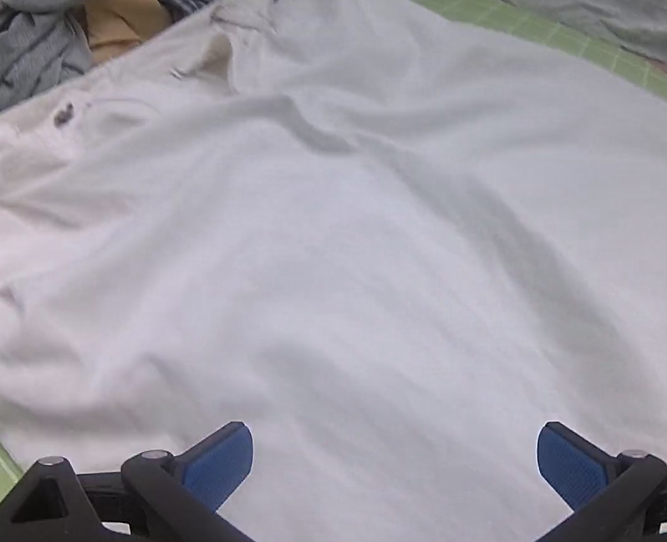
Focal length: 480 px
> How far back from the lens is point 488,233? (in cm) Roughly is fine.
20 centimeters or so.
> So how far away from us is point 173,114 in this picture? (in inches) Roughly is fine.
About 11 inches from the camera.
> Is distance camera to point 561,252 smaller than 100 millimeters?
No
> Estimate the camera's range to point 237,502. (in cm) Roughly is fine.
16 centimeters from the camera.
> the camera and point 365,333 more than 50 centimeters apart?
No
